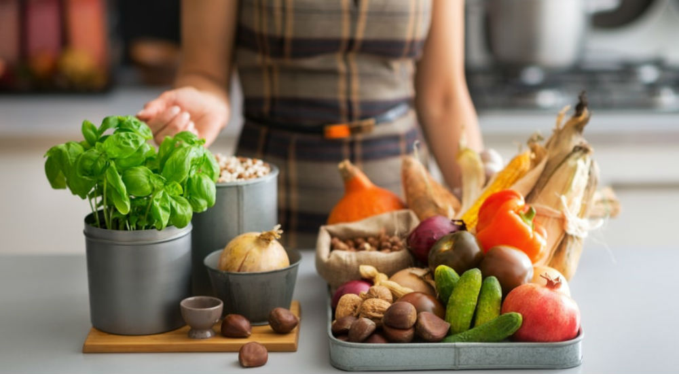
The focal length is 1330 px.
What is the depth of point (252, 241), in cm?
156.6
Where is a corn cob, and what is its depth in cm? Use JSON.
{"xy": [555, 192], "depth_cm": 167.6}
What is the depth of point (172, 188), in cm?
149.7
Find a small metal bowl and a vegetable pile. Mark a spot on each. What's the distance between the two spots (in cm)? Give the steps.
Small metal bowl: at (254, 287), depth ≈ 155.9 cm
Vegetable pile: at (491, 247), depth ≈ 156.0 cm
Difference in the image plane ≈ 28.3 cm
Depth difference = 156.0 - 155.9 = 0.1 cm
Total distance = sqrt(difference in the image plane^2 + depth difference^2) = sqrt(28.3^2 + 0.1^2) = 28.3 cm
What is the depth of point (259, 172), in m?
1.69
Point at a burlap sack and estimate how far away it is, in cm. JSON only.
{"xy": [351, 260], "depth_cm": 164.9}
